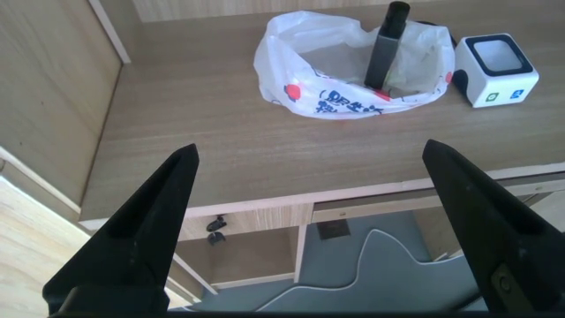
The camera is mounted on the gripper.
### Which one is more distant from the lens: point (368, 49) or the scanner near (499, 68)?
Point (368, 49).

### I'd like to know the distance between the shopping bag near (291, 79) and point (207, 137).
15.5 cm.

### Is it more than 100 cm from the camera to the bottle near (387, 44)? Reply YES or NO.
NO.

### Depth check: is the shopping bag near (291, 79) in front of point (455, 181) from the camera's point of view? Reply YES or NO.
NO.

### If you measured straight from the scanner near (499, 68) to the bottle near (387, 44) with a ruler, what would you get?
18.8 cm.

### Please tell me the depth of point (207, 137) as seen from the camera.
44.5 cm.

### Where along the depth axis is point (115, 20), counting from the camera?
49.6 cm.

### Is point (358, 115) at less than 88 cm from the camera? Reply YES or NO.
YES.

